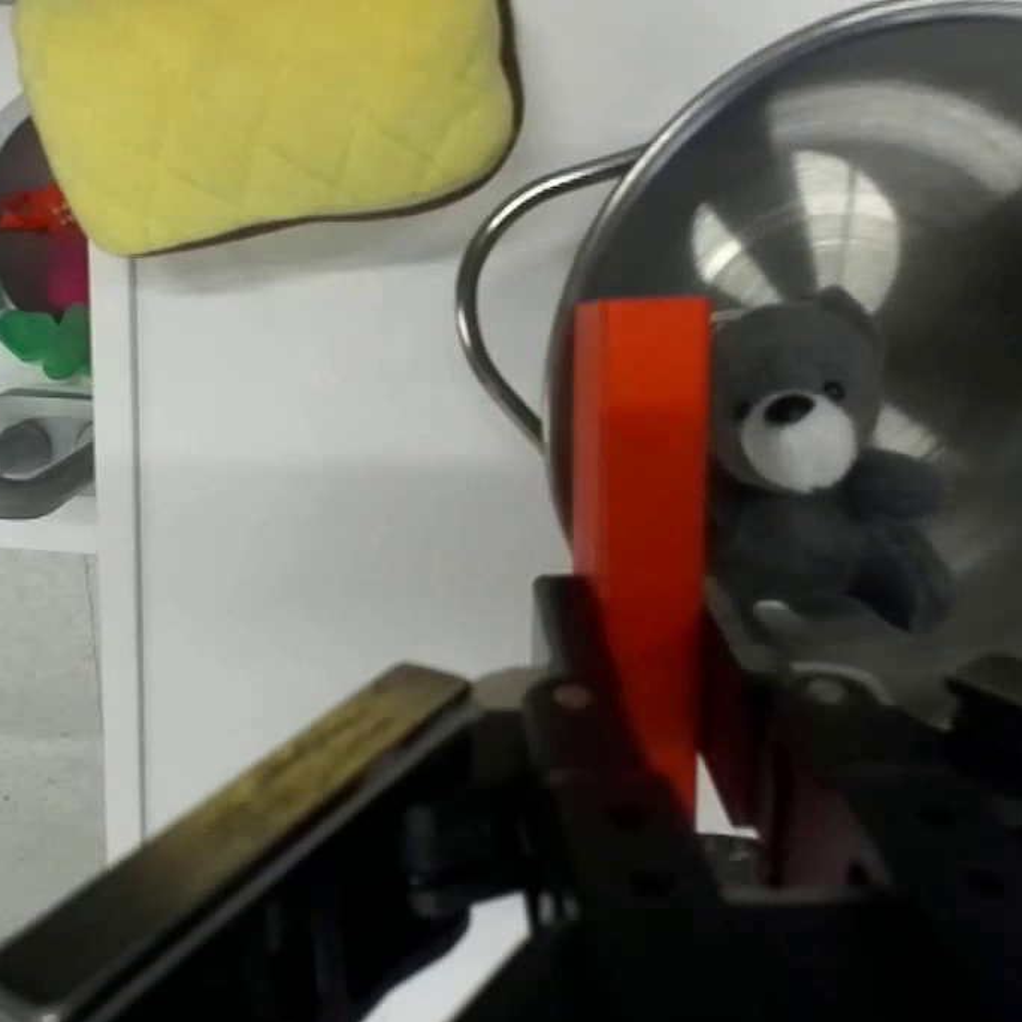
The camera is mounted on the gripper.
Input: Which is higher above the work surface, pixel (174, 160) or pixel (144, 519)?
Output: pixel (174, 160)
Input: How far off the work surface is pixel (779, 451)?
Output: about 44 mm
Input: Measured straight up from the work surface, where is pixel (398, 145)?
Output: about 46 mm
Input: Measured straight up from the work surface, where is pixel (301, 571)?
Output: about 0 mm
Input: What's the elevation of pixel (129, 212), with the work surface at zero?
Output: about 40 mm
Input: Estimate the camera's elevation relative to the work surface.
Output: about 240 mm
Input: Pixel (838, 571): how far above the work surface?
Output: about 37 mm
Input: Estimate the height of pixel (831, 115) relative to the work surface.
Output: about 40 mm
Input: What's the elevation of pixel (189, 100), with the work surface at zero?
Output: about 48 mm
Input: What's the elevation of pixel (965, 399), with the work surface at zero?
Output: about 33 mm
